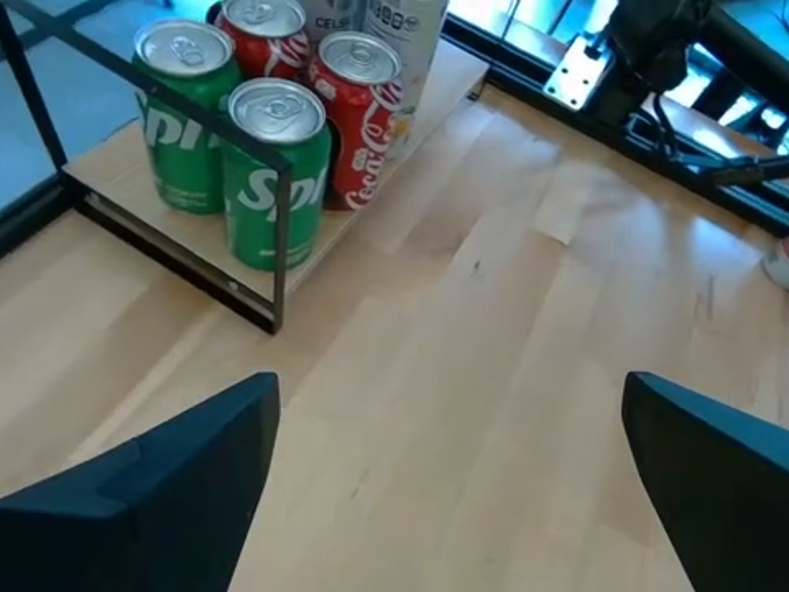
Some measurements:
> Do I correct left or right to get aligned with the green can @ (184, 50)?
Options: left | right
left
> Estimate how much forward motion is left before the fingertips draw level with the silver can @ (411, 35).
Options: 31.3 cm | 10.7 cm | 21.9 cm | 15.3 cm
31.3 cm
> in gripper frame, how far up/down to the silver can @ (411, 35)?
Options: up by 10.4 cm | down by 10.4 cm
up by 10.4 cm
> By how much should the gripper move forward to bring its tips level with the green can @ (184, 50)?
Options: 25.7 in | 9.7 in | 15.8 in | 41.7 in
9.7 in
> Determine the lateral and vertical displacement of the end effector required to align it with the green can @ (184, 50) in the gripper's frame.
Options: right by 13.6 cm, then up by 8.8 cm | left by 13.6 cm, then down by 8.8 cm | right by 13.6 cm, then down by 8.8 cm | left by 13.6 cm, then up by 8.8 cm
left by 13.6 cm, then up by 8.8 cm
